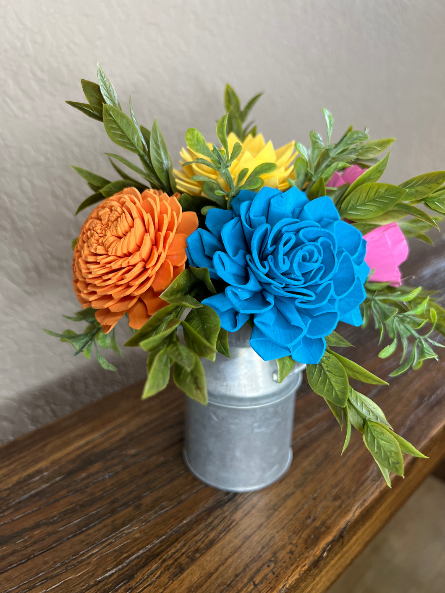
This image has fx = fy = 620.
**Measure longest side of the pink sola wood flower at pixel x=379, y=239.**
7.4 cm

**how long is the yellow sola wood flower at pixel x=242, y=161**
7.0 cm

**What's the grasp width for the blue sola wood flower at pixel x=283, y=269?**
9.7 cm

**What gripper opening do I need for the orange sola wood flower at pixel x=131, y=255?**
7.4 cm

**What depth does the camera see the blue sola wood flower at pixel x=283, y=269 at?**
31.0 cm

